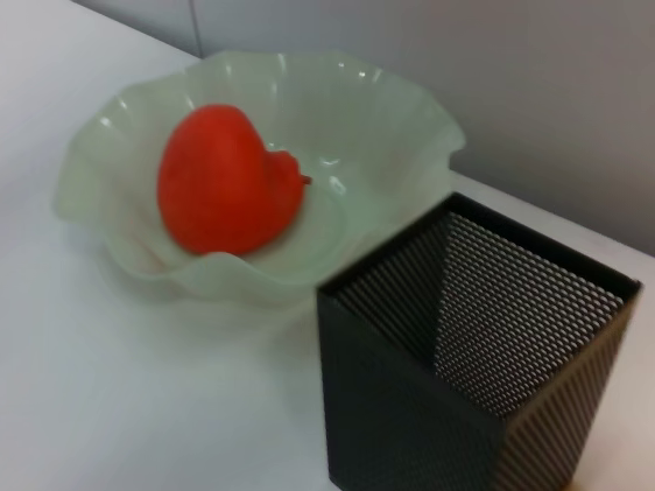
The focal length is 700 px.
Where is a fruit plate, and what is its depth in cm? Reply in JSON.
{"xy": [368, 134], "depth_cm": 43.5}
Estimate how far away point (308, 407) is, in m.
0.325
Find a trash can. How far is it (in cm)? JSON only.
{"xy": [470, 338], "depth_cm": 28.7}
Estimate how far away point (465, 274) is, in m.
0.268
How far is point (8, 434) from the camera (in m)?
0.327
